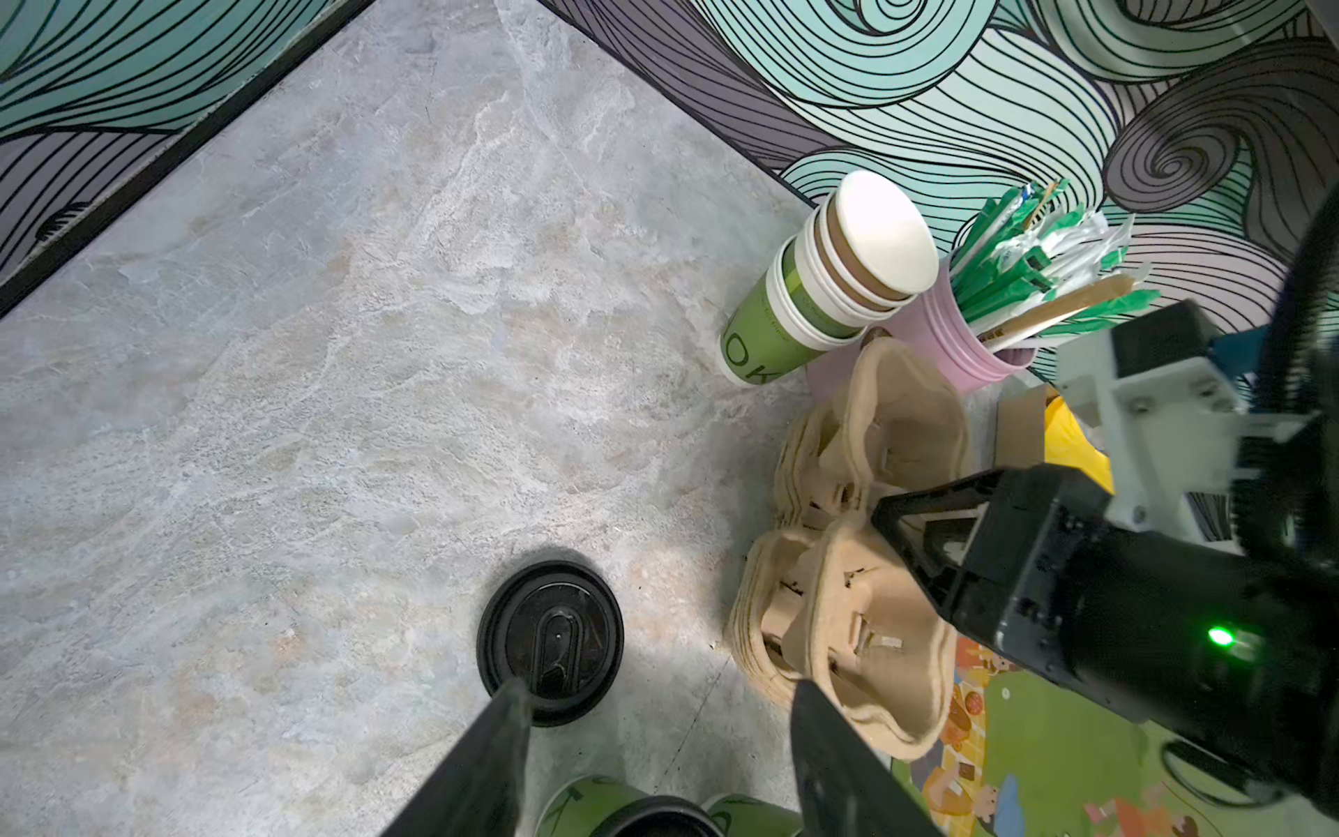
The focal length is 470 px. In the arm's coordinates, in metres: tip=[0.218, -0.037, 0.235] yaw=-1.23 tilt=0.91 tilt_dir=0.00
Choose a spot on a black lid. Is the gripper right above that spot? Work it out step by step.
Black lid: at (551, 629)
Going straight down, the gripper lands at: (514, 653)
Gap right in the image ≈ 0.021 m
Gap up in the image ≈ 0.012 m
Image right, in the arm's axes = (cos(yaw), sin(yaw)) = (cos(-1.23), sin(-1.23)) = (0.334, -0.942)
Image up, in the arm's axes = (-sin(yaw), cos(yaw)) = (0.942, 0.334)
Move = gap right × image right + gap up × image up = 0.021 × (0.334, -0.942) + 0.012 × (0.942, 0.334) = (0.018, -0.016) m
New position = tip + move = (0.218, -0.037) + (0.018, -0.016) = (0.236, -0.053) m
Distance to move = √(0.018² + (-0.016)²) = 0.024 m
Lined up (within 0.02 m)? 0.024 ≥ 0.02, so no
